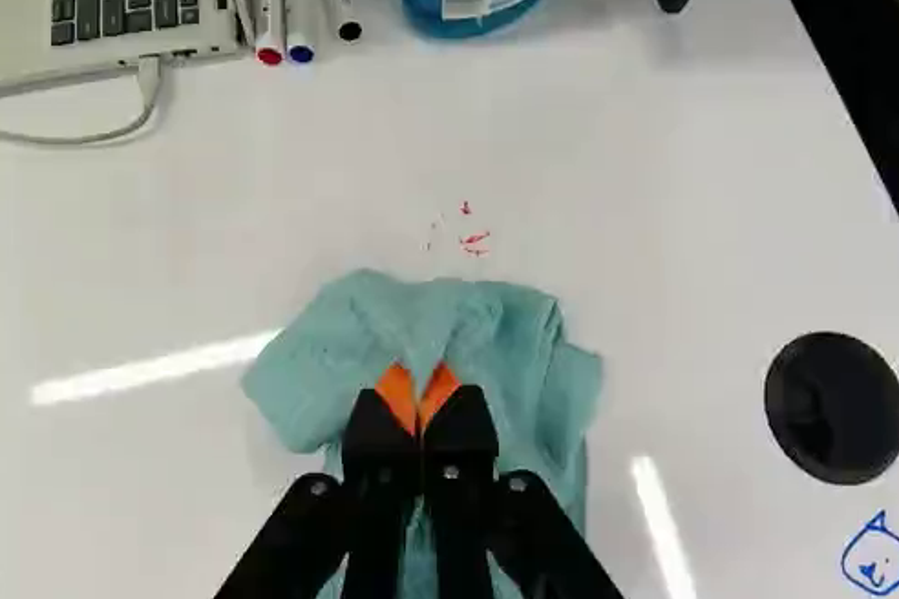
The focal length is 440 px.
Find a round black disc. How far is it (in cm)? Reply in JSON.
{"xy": [835, 411], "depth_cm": 25.9}
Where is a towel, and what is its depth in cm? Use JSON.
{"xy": [322, 364], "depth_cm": 19.5}
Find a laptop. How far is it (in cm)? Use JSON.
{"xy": [2, 0], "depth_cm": 30.3}
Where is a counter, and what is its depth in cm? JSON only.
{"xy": [185, 243], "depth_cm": 28.0}
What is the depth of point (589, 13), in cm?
31.5
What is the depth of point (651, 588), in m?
0.239
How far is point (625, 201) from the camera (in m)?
0.287
